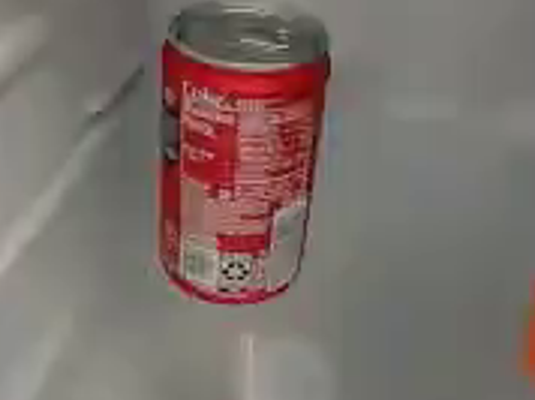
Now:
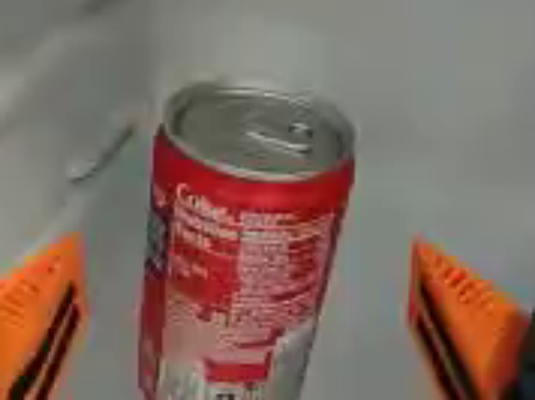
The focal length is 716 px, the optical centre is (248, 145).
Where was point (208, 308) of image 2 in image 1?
[216, 186]
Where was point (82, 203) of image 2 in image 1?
[99, 134]
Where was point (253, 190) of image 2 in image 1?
[246, 80]
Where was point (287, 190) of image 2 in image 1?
[274, 78]
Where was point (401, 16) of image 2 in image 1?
out of view
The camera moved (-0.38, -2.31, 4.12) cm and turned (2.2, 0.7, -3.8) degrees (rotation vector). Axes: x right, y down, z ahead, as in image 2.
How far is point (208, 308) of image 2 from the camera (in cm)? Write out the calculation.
In image 1: (216, 186)
Lens distortion: small
Corrected for the turn = (216, 186) rotated by (-2.2, -0.7, 3.8) degrees = (204, 211)
Disparity in y = 211 − 308 = -97 px
Pixels from centre = 211 − 145 = 66 px
Depth = (focal length × move down − pixels from centre × move ahead) / disparity = (716 × (-2.31) − 66 × 4.12) / (-97) = (-1653.96 − 271.92) / (-97) = -1925.88 / (-97) = 19.9 cm
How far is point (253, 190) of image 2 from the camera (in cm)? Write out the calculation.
In image 1: (246, 80)
Lens distortion: small
Corrected for the turn = (246, 80) rotated by (-2.2, -0.7, 3.8) degrees = (241, 107)
Disparity in y = 107 − 190 = -83 px
Pixels from centre = 107 − 145 = -38 px
Depth = (focal length × move down − pixels from centre × move ahead) / disparity = (716 × (-2.31) − (-38) × 4.12) / (-83) = (-1653.96 − (-156.56)) / (-83) = -1497.4 / (-83) = 18.0 cm
